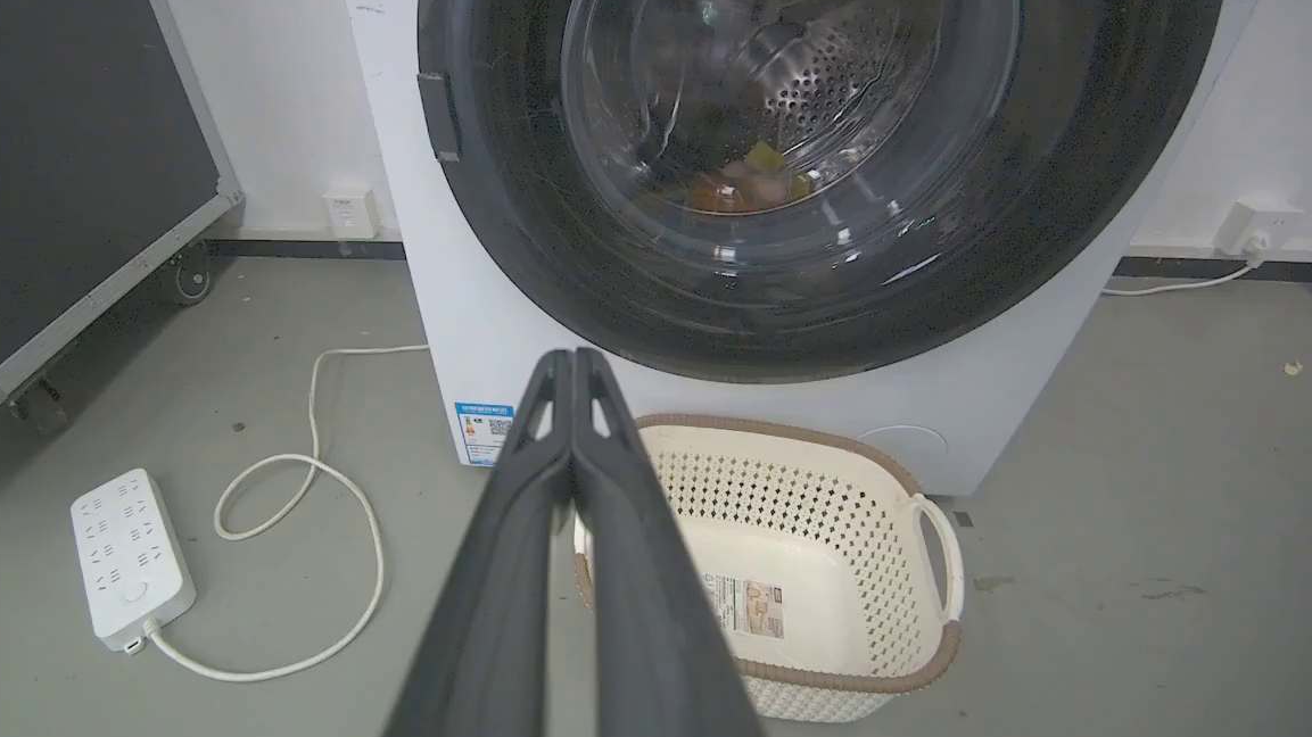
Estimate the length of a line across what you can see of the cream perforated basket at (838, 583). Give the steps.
Physical size ~ 25.5 cm
Opposite edges: (773, 426), (888, 701)
Apparent size = sqrt((888 - 773)**2 + (701 - 426)**2) = 298 px
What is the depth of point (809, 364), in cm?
48.0
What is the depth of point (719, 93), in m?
0.44
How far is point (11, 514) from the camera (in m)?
0.73
